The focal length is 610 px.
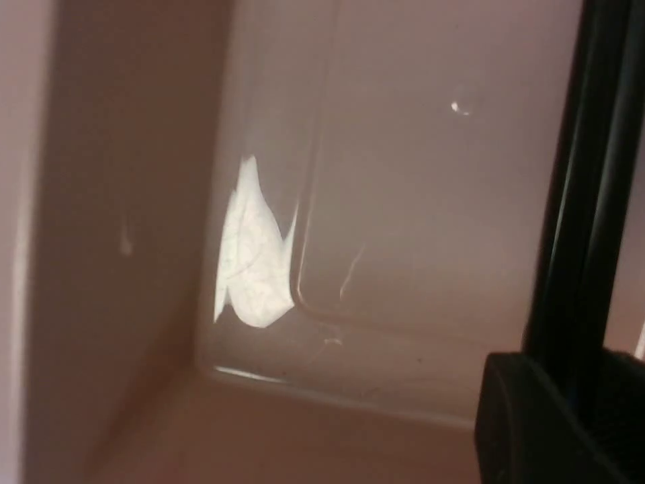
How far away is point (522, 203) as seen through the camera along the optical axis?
0.709ft

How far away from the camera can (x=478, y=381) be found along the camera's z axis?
0.23 metres

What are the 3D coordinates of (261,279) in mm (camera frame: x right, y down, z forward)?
(-23, 14, 226)

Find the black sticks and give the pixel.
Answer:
(588, 202)

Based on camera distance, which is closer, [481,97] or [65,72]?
[65,72]

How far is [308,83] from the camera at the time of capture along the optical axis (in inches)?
8.41

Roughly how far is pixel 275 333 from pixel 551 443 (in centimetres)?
15.1

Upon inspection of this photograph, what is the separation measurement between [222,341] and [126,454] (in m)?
0.06

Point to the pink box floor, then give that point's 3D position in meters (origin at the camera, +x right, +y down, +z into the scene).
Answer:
(425,202), at (0.037, -0.014, 0.218)

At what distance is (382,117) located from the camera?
8.44 inches

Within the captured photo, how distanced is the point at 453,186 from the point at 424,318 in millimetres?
50

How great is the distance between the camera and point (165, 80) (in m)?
0.16

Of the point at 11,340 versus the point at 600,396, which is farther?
the point at 11,340

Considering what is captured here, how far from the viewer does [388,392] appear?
231 mm

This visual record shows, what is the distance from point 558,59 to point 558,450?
0.16 metres

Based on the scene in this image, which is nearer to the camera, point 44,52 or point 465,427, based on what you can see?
point 44,52

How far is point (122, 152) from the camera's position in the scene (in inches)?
5.80

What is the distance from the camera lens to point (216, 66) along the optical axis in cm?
19.7

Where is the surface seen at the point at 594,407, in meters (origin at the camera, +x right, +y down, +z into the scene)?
(0.048, 0.029, 0.107)
